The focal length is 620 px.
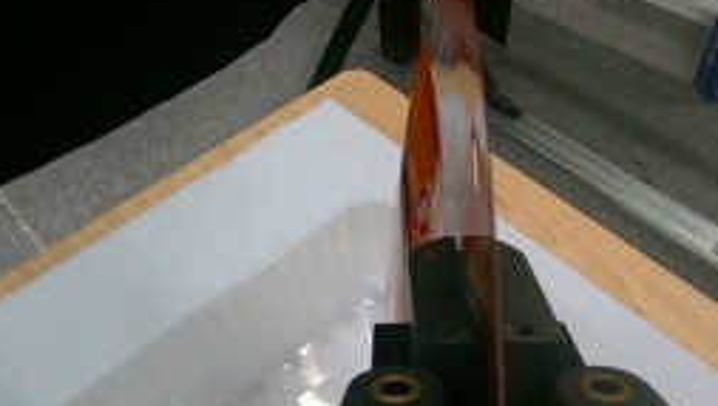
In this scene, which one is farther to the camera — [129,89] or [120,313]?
[129,89]

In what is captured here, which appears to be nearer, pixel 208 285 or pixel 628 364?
pixel 628 364

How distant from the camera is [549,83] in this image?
5.105 feet

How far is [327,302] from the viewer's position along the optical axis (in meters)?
0.41

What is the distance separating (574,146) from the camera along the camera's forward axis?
4.603 ft

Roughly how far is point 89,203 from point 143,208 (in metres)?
0.97

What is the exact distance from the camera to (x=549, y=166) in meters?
1.38

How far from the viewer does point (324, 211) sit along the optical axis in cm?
50.0

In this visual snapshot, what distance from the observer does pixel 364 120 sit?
1.934 feet

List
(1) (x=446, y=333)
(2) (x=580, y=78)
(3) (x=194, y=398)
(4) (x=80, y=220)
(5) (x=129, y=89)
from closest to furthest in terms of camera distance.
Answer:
(1) (x=446, y=333) → (3) (x=194, y=398) → (5) (x=129, y=89) → (4) (x=80, y=220) → (2) (x=580, y=78)

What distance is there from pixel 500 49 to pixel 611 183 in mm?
526

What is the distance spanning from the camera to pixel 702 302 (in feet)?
1.42

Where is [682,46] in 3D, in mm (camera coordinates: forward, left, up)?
(1579, -846, 408)

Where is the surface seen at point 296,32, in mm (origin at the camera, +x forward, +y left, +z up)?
(1748, 165, 463)

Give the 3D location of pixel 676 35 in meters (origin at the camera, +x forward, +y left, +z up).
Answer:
(1.588, -0.834, 0.439)

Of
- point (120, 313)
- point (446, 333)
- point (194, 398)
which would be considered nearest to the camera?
point (446, 333)

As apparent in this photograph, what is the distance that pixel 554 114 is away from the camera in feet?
4.86

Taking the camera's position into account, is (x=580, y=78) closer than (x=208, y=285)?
No

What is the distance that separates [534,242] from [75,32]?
0.91 meters

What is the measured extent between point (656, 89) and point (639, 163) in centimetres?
27.0

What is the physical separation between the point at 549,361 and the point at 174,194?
0.48 m

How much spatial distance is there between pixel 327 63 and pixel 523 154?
509mm

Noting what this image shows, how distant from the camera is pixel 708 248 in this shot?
1.19 m
